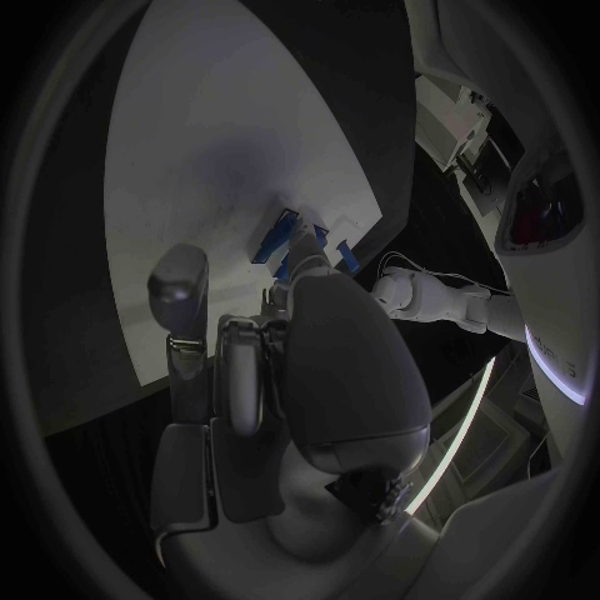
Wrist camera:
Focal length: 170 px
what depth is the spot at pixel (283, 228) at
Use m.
0.131 m
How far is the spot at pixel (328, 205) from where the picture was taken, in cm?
17.9 cm
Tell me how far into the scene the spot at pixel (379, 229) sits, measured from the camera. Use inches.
15.2 in
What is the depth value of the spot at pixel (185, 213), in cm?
8.5 cm
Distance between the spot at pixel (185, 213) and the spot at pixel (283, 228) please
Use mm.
73 mm
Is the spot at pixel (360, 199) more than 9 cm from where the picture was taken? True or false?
true
